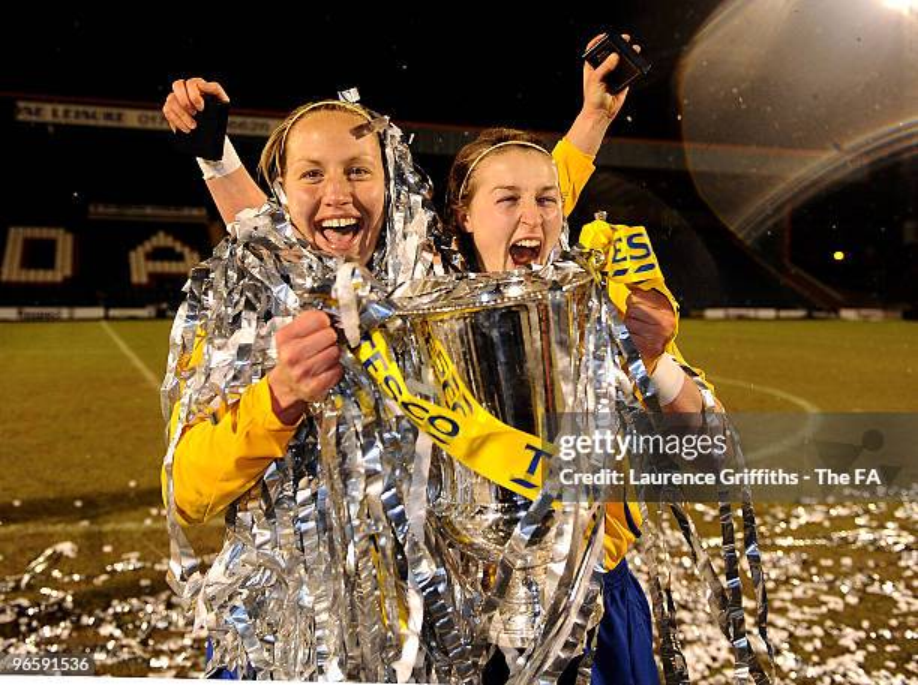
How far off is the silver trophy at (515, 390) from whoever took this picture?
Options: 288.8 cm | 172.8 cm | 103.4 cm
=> 172.8 cm
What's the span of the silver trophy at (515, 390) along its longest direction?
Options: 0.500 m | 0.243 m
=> 0.500 m
